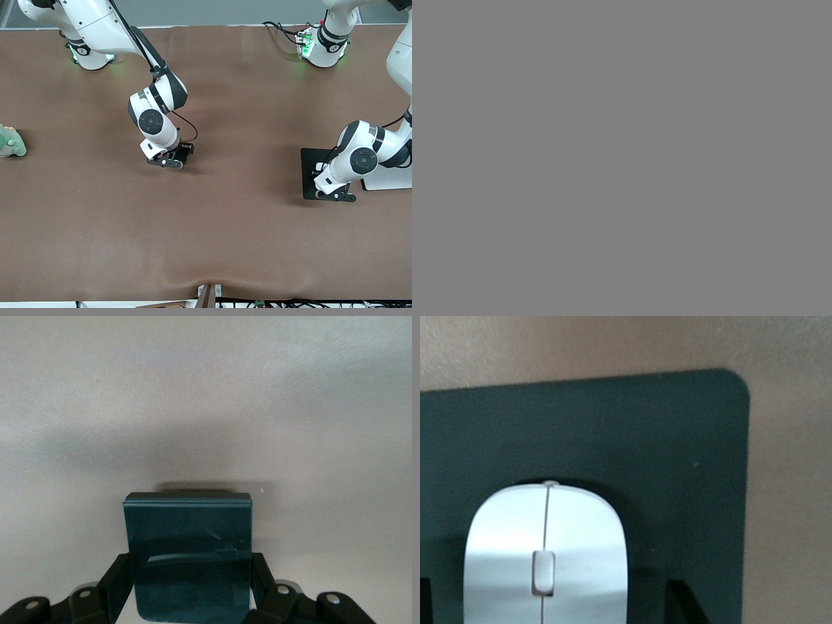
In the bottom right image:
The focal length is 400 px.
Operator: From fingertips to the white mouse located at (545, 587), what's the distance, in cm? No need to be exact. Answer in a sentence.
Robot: The gap from the gripper tips to the white mouse located at (545, 587) is around 4 cm.
